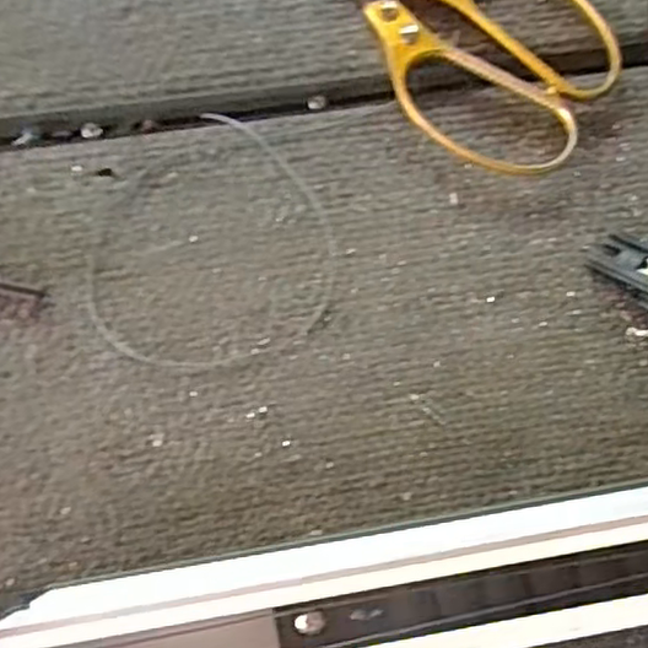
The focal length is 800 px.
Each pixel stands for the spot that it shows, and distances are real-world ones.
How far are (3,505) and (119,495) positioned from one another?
44 mm

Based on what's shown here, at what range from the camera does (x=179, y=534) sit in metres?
0.322

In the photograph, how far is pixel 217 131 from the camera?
0.346 meters

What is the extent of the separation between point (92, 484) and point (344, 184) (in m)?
0.158

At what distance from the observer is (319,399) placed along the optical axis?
32.8cm

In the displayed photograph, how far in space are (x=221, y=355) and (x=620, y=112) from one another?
0.647 feet

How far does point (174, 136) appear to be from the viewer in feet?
1.137

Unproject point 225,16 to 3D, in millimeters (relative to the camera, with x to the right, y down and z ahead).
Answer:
(-38, -123, 351)

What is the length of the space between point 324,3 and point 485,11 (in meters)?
0.067

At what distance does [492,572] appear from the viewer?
0.245 metres

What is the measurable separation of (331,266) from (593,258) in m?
0.110

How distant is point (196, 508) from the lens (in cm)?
32.3

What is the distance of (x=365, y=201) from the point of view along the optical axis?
340mm

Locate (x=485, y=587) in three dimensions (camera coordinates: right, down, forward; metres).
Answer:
(0.051, 0.084, 0.244)

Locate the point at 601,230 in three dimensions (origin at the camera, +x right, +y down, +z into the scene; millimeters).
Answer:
(118, -40, 336)

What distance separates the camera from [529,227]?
33.7 cm

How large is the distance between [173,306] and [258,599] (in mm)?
134

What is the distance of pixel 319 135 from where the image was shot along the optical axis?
345 mm
